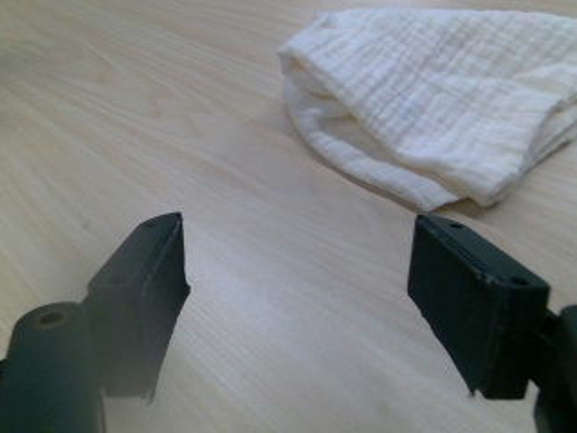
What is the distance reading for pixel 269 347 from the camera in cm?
16.5

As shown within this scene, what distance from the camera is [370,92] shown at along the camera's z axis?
0.203 meters

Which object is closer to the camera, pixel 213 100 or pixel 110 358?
pixel 110 358

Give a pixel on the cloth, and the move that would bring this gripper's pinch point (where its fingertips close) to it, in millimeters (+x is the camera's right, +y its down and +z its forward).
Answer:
(439,100), offset (79, -69, 103)

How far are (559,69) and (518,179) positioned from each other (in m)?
0.073

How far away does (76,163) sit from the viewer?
250 mm

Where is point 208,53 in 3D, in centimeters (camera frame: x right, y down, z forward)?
(-6.4, -12.9, 30.6)

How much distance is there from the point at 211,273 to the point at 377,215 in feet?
0.285

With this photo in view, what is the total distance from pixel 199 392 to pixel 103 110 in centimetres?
21.8

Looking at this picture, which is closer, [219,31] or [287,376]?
[287,376]

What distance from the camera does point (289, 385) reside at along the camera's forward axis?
0.510 ft

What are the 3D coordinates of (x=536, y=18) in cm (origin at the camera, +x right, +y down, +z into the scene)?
(13.7, -11.0, 22.5)

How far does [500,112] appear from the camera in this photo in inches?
8.31

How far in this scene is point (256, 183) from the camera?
0.721ft

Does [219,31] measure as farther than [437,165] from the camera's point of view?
Yes

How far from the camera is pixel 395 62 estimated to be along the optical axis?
215mm

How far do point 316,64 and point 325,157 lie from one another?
50 mm

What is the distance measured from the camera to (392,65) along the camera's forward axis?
21.3 cm
